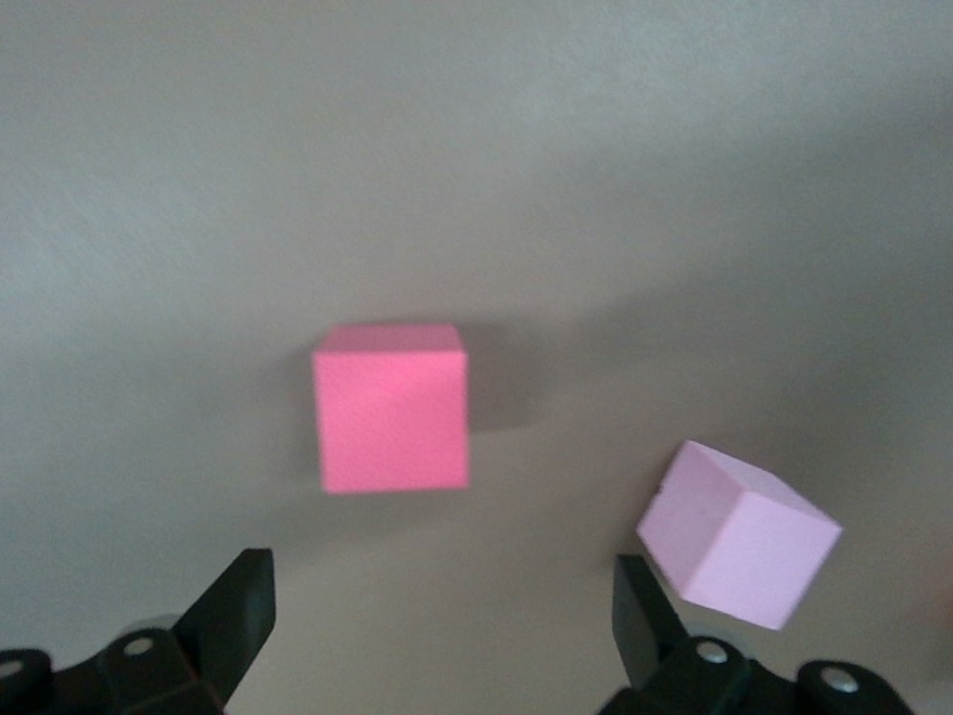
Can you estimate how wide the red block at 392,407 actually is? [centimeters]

6.0 centimeters.

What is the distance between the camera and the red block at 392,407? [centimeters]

23.1 centimeters.

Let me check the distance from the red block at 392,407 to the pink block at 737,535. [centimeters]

16.7 centimeters.

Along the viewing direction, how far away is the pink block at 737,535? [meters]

0.261 meters.

